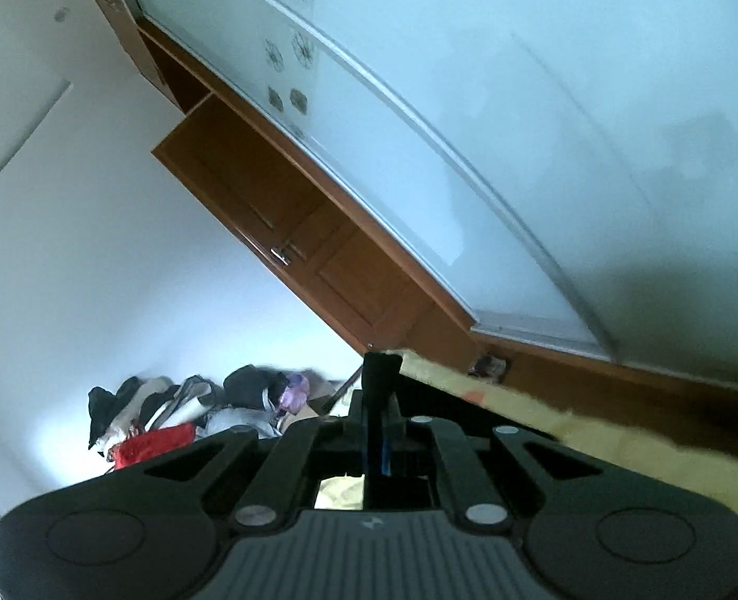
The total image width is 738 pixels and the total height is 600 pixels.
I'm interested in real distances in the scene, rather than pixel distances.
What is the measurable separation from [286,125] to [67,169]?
1.992m

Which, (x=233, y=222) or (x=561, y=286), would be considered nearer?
(x=561, y=286)

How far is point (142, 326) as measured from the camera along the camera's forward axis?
2167mm

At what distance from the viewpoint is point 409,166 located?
0.806m

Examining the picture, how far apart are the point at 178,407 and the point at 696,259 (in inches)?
86.44

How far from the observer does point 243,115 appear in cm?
128.0

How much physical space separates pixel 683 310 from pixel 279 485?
23.55 inches

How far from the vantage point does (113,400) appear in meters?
1.838

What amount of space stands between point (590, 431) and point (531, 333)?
0.859 metres

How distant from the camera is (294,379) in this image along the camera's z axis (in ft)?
7.203

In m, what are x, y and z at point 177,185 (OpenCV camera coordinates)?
(-1.207, -0.724, 2.198)

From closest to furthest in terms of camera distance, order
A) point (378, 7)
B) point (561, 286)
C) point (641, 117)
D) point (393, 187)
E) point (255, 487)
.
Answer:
point (255, 487) < point (641, 117) < point (378, 7) < point (561, 286) < point (393, 187)

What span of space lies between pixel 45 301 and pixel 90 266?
45.1 centimetres

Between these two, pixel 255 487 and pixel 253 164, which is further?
pixel 253 164

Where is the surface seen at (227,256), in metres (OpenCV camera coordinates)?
(-0.863, -0.269, 2.278)

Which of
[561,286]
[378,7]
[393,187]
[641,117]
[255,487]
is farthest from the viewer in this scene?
[393,187]

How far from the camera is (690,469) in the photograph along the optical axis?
15.1cm

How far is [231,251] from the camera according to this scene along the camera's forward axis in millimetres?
2282

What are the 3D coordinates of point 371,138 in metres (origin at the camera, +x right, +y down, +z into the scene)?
(0.005, -0.363, 0.835)

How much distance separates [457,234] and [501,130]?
0.444 m

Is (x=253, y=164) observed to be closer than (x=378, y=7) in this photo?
No

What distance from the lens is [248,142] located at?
2254mm

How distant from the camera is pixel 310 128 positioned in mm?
1086
